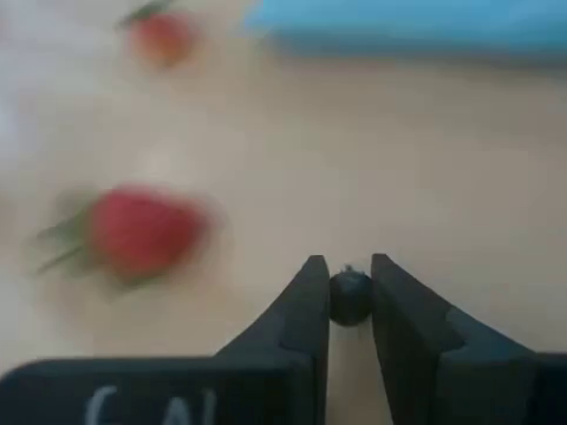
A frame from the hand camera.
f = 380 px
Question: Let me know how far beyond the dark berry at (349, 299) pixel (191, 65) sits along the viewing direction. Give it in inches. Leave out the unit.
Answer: 4

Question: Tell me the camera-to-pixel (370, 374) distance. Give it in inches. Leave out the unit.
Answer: 4

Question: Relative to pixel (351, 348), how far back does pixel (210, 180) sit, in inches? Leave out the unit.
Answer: 2

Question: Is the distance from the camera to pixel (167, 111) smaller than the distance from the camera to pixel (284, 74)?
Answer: No

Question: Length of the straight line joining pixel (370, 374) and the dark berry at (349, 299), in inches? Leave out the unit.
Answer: 1

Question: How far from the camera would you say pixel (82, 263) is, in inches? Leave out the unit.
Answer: 7

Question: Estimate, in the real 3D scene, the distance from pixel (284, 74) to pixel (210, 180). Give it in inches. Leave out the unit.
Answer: 2

